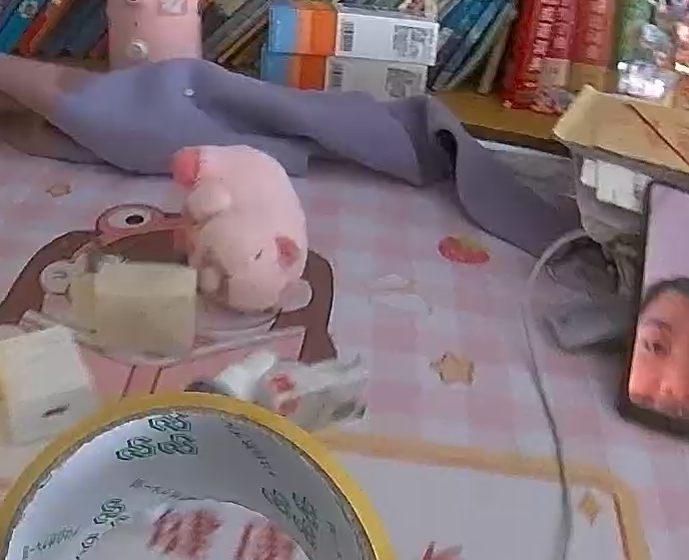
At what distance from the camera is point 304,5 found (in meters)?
0.62

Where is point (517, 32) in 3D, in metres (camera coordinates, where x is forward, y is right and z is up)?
(0.672, 0.170, 0.235)

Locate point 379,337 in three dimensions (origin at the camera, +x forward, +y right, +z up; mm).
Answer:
(429, 20, -32)

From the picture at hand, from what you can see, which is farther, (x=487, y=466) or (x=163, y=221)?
(x=163, y=221)

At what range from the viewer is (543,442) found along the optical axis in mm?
372

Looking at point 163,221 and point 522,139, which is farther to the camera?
point 522,139

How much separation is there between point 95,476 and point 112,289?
0.25m

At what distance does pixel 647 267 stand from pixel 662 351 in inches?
2.08

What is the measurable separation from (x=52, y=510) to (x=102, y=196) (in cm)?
43.9

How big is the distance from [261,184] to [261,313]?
74 millimetres

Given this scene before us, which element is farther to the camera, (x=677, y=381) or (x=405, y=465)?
(x=677, y=381)

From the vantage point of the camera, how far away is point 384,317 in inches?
17.52

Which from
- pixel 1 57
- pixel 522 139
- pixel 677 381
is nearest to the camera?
pixel 677 381

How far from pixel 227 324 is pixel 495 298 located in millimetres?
176

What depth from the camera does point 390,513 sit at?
320mm

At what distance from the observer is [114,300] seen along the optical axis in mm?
370

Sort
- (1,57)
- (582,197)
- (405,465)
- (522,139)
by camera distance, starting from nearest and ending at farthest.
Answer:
(405,465) → (582,197) → (1,57) → (522,139)

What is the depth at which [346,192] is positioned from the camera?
0.58 meters

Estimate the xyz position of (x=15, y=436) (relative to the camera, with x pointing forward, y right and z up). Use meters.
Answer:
(0.317, -0.151, -0.070)

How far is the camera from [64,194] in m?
0.53

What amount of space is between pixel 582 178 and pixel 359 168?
0.670ft

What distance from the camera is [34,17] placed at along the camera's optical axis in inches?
26.80

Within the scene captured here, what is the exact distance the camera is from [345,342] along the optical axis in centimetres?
42.0
